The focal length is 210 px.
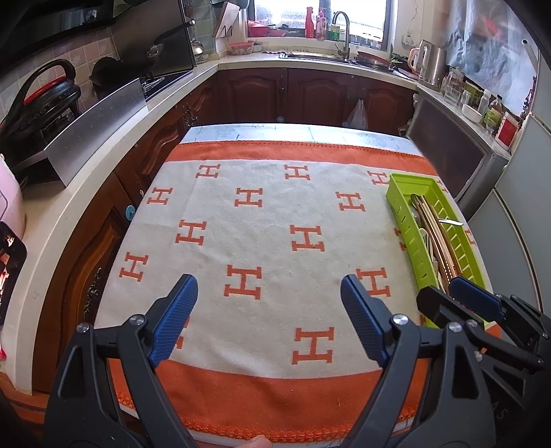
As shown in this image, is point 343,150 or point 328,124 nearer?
point 343,150

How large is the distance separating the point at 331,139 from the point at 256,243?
0.346 meters

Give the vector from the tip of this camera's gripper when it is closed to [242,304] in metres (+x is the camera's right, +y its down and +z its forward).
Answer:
(-0.033, 0.072, 0.110)

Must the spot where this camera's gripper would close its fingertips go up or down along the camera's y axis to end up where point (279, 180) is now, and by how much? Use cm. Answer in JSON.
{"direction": "up", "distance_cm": 10.1}

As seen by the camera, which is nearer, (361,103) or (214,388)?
(214,388)

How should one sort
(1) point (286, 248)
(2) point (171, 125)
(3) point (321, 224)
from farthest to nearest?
(2) point (171, 125), (3) point (321, 224), (1) point (286, 248)

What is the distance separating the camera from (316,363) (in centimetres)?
19.1

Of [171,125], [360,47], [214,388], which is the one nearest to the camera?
[214,388]

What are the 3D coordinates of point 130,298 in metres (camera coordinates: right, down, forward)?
(-0.196, 0.116, 0.235)

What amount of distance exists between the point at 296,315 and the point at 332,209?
0.598ft

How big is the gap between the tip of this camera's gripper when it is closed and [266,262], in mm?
151

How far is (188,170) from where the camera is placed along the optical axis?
16.08 inches

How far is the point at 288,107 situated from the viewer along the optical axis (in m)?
1.007

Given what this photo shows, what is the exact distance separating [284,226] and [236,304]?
13.4cm

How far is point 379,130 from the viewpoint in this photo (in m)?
1.048

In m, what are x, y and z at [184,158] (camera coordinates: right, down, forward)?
(-0.193, -0.132, 0.438)

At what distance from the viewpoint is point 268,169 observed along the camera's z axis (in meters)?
0.404

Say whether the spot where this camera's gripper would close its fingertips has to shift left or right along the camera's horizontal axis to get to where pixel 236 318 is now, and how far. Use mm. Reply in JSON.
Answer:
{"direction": "left", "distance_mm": 39}

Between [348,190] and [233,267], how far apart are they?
0.242 metres

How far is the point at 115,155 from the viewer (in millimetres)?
332

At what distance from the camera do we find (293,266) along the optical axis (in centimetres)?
27.4

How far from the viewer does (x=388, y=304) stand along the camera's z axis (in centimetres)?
23.0

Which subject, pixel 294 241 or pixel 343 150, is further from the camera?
pixel 343 150

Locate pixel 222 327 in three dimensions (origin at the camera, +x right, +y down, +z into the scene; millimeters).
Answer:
(-55, 131, 221)

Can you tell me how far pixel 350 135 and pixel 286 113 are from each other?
63.5 centimetres

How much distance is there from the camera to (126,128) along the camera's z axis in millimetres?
374

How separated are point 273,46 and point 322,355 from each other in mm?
1635
